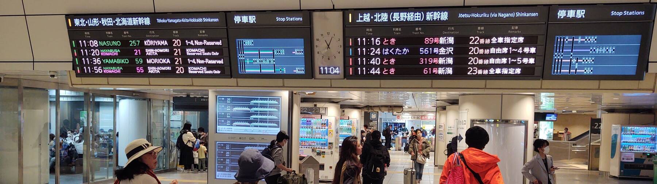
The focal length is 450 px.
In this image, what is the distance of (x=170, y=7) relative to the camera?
4738 mm

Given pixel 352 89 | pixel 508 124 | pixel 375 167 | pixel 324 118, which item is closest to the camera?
pixel 352 89

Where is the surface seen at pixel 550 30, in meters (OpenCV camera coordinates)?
(2.01, -0.56, 4.05)

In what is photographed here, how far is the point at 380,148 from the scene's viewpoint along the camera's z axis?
665 centimetres

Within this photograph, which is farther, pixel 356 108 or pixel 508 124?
pixel 356 108

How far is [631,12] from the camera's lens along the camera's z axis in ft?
12.7

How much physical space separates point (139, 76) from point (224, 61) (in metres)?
1.04

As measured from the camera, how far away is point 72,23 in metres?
4.89

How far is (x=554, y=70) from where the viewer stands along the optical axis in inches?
164

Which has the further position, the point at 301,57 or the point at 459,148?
the point at 459,148

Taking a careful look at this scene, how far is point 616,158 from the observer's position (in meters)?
15.3

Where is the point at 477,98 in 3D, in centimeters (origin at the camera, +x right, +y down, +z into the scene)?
(271, 11, 815)

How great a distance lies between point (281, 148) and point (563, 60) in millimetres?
3791

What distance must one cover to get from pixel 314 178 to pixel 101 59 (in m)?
3.47

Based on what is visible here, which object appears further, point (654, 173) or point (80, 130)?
point (654, 173)

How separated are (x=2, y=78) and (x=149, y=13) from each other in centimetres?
534

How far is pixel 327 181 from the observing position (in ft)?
40.0

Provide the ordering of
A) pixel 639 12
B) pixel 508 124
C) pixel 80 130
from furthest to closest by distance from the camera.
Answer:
pixel 80 130, pixel 508 124, pixel 639 12

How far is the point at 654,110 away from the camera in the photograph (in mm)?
16438

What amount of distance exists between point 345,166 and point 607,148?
14.3 m

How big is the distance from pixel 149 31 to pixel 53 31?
1.30 meters

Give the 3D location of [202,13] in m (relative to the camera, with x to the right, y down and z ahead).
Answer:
(-1.29, -0.80, 4.56)

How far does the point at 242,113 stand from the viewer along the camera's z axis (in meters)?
7.75
